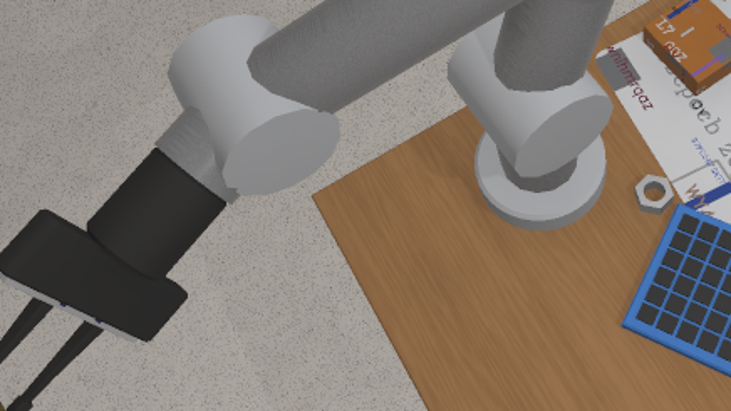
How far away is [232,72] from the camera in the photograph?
2.162 feet

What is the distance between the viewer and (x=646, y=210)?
80.2 cm

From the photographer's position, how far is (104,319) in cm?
69.9

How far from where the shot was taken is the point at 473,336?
80.4cm

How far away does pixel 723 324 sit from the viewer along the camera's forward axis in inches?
28.81

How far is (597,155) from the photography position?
0.804 metres

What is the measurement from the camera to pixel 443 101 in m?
1.686

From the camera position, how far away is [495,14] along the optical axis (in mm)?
587

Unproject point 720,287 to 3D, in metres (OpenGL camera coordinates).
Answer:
(0.317, -0.075, -0.747)

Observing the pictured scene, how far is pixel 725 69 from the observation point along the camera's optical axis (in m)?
0.823

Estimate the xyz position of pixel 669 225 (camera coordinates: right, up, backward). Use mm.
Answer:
(282, -19, -781)
